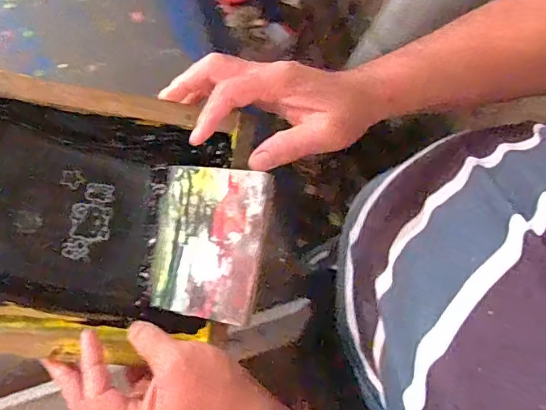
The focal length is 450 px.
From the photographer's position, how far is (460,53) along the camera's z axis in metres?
0.40

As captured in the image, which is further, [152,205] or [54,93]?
[152,205]

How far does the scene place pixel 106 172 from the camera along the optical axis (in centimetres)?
39.3

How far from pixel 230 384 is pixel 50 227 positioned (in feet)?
0.67

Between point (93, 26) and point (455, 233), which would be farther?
point (93, 26)

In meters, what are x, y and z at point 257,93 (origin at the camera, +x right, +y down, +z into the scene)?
(-0.014, -0.088, 0.351)

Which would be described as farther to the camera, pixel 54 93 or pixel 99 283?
pixel 99 283

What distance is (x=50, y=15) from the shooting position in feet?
1.70

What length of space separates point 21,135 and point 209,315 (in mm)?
224

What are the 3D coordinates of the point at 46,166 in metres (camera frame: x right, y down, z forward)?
(-0.202, -0.034, 0.370)

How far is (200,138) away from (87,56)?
10.69 inches

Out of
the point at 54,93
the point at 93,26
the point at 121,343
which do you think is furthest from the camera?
the point at 93,26

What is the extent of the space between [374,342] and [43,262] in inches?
11.45

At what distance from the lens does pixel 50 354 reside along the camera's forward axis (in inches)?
13.80

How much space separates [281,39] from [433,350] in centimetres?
140.2

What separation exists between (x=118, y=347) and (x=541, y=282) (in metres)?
0.30

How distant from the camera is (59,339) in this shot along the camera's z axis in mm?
354

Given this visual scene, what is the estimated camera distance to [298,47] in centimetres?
155.9

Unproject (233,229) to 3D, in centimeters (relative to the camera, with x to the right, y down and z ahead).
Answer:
(-3.6, 2.0, 37.8)

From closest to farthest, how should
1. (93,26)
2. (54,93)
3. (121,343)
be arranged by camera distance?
(54,93) → (121,343) → (93,26)

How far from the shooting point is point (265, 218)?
37.5 centimetres

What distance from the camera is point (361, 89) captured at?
37.9cm

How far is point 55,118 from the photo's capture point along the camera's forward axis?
0.36 metres
